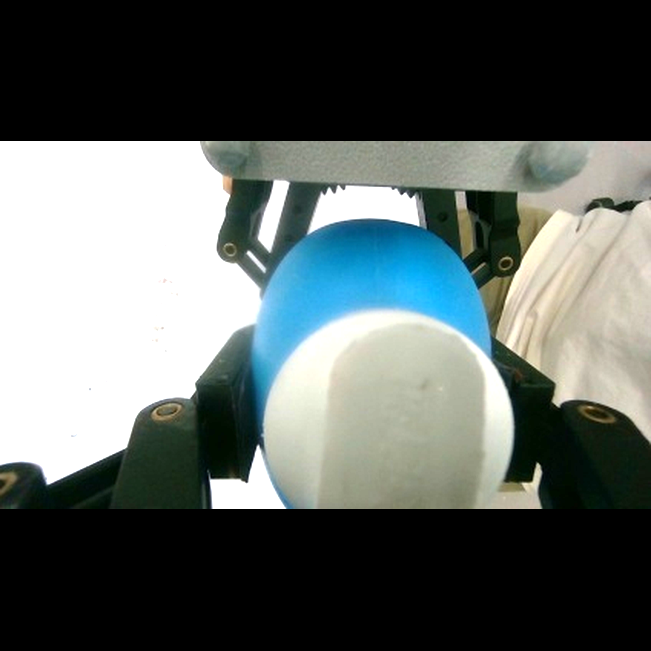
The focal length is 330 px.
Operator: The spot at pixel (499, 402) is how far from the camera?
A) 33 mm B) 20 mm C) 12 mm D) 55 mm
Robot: D
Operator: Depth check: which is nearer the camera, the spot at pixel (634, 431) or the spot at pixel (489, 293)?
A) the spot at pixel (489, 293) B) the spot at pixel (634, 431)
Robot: B
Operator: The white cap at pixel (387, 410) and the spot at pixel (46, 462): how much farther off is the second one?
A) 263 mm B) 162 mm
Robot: A
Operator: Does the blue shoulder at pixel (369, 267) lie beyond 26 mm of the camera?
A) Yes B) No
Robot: A
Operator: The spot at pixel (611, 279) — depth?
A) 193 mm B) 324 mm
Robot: B
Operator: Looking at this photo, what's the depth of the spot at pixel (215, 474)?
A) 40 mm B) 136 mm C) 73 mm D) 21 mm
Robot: C
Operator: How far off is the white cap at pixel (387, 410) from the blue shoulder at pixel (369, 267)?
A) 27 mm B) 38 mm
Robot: A
